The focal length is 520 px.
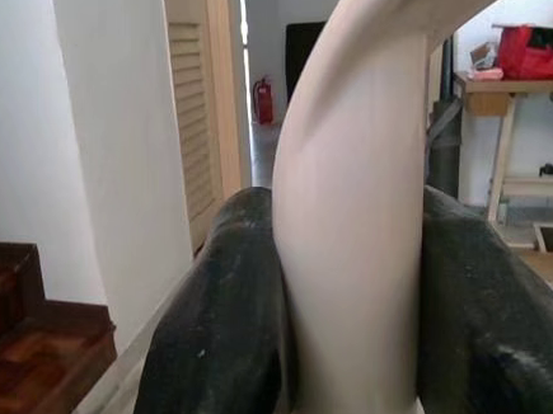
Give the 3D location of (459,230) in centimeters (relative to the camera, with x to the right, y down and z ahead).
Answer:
(2.6, 0.3, 7.2)

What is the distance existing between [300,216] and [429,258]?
20mm

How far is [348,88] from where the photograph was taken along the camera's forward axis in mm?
60

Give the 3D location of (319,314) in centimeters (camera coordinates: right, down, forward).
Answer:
(0.6, 1.4, 6.8)

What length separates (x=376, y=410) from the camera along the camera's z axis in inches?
2.89

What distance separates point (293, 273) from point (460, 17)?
39 mm

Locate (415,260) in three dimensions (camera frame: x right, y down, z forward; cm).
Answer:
(1.8, 0.7, 6.7)

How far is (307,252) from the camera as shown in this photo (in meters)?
0.066

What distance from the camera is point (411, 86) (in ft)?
0.201

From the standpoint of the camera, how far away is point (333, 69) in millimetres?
60

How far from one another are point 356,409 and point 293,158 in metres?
0.037

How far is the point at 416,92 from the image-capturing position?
62 millimetres

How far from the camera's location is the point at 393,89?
0.197ft

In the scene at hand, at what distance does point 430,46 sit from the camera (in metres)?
0.063

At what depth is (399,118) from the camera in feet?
0.201

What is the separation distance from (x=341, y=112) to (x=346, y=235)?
0.049 ft

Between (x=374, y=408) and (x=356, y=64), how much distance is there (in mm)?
48
